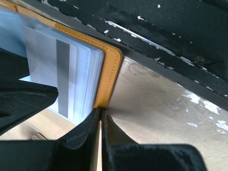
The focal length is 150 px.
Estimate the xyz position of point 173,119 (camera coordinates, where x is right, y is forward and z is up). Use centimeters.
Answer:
(4.7, 12.3, -2.7)

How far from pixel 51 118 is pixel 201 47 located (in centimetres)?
18.9

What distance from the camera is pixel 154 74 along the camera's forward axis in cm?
11.0

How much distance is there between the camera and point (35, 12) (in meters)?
0.125

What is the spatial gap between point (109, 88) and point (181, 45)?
0.215 ft

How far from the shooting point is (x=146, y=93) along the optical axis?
0.395 ft

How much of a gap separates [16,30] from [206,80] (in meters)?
0.155

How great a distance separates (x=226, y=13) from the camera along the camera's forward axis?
7.4cm

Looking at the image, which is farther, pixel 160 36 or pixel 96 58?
pixel 96 58

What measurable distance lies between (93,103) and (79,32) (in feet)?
0.213

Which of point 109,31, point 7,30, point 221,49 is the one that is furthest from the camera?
point 7,30

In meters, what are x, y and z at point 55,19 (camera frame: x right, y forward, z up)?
(-0.047, 0.121, 0.053)

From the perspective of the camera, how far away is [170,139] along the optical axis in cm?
13.4

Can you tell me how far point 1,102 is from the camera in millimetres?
91

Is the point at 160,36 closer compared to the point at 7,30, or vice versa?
the point at 160,36

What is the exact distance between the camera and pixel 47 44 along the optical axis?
5.06 inches

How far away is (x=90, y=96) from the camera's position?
0.139 metres
